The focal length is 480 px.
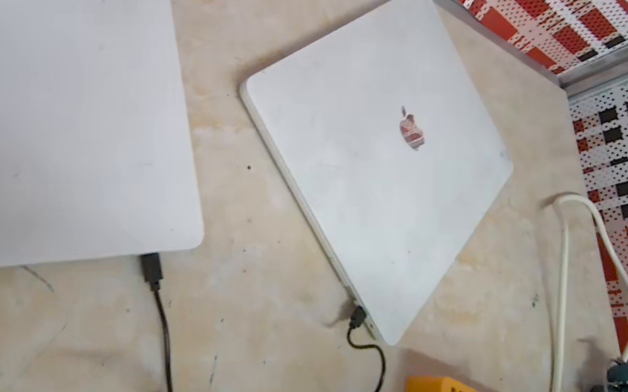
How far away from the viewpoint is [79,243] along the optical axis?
21.9 centimetres

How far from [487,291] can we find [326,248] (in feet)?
0.739

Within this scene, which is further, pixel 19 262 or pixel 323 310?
pixel 323 310

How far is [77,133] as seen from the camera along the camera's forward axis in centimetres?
23.2

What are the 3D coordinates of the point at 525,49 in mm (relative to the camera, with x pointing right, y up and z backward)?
(292, 195, -774)

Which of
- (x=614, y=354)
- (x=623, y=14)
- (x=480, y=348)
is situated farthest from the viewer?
(x=623, y=14)

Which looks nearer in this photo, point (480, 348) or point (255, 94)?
point (255, 94)

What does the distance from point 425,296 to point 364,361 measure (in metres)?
0.080

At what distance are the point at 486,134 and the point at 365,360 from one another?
29.3cm

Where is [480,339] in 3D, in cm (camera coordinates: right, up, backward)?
(14.6, -12.5, -47.4)

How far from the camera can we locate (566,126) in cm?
76.0

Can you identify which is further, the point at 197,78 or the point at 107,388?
the point at 197,78

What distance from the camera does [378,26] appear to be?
0.464 m

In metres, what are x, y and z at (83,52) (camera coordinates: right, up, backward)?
(-0.127, 0.075, -0.246)

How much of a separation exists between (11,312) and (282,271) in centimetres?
17.4

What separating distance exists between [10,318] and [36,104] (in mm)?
100

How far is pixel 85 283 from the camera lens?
0.229m

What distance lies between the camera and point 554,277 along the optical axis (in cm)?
61.2

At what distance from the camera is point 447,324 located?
0.445 metres

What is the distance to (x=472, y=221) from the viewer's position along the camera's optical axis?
1.602 feet

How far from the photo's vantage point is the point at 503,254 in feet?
1.787

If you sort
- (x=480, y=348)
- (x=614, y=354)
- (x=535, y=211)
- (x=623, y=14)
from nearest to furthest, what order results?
1. (x=480, y=348)
2. (x=535, y=211)
3. (x=614, y=354)
4. (x=623, y=14)

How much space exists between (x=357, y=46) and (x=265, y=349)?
25.8cm
